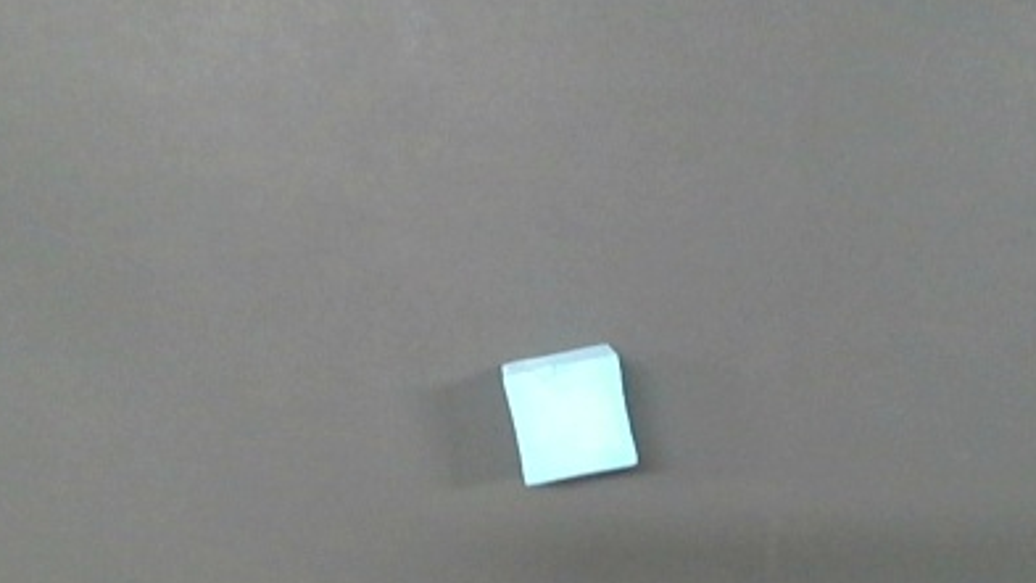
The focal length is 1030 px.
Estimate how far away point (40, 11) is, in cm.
54.4
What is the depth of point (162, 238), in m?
0.570
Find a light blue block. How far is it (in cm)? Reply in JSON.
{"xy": [562, 397], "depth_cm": 53.6}
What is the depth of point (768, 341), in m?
0.581
